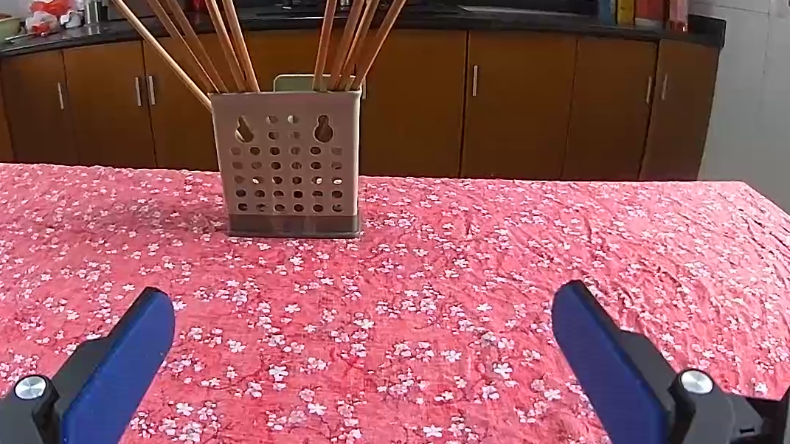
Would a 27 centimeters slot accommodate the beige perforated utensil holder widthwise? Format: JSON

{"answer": true}

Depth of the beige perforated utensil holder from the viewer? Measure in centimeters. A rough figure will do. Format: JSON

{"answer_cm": 39}

